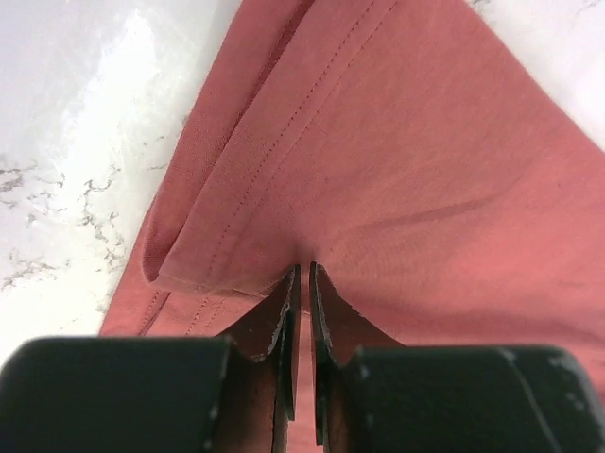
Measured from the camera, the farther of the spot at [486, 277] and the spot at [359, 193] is the spot at [486, 277].
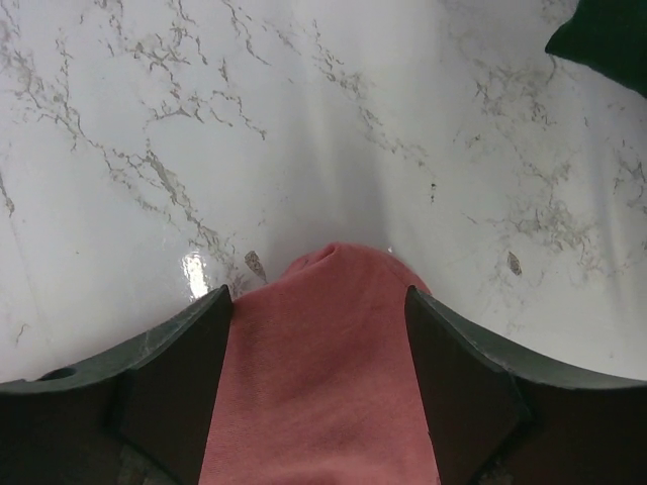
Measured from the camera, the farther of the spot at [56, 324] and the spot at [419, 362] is the spot at [56, 324].
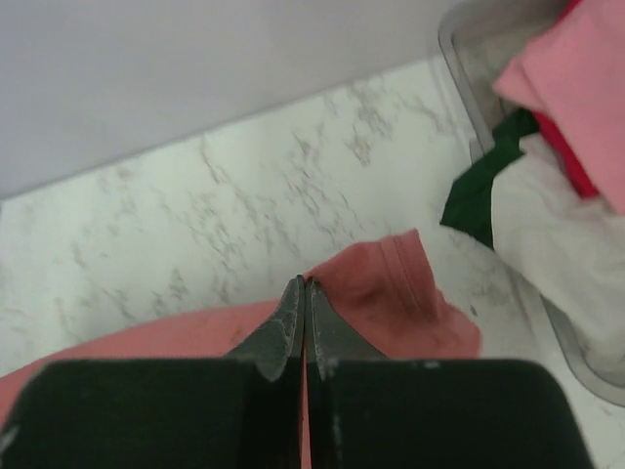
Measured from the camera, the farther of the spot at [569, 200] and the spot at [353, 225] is the spot at [353, 225].
